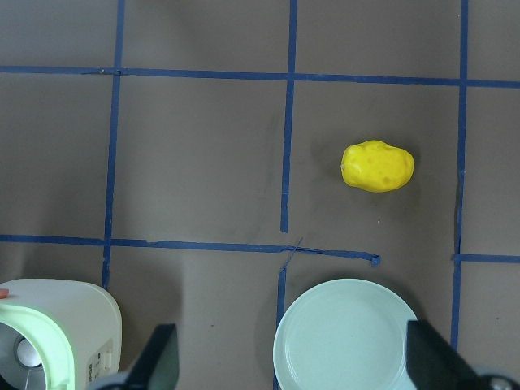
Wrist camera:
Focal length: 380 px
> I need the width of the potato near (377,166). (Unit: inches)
roughly 3.6 inches
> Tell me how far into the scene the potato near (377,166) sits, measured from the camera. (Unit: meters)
Looks like 0.460 meters.
